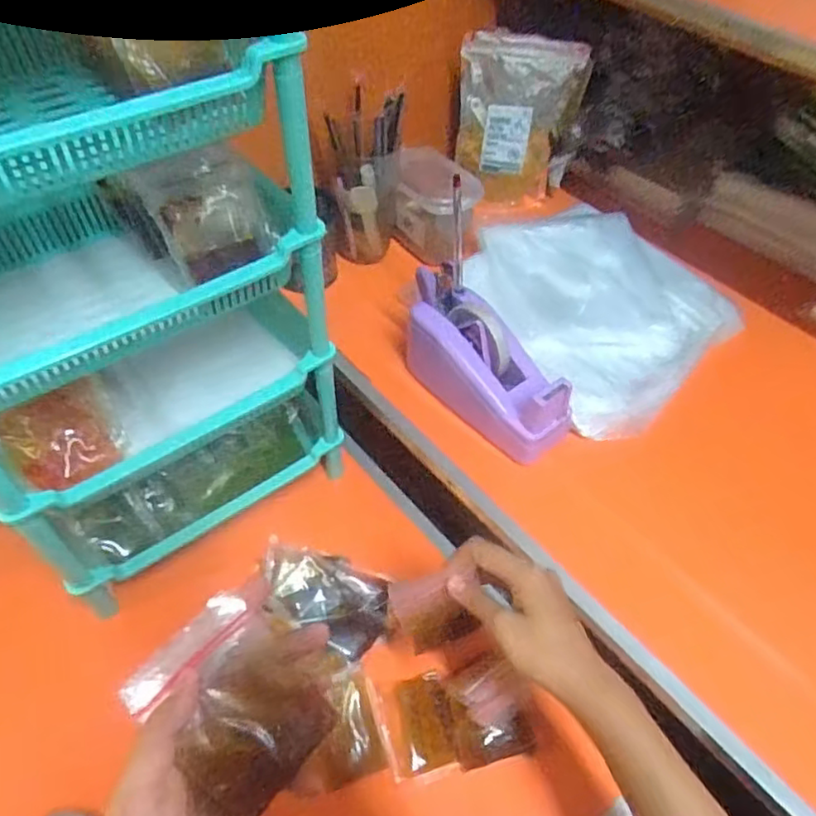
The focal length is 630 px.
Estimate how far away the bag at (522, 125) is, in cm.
84.5
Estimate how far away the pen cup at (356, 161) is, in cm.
76.4
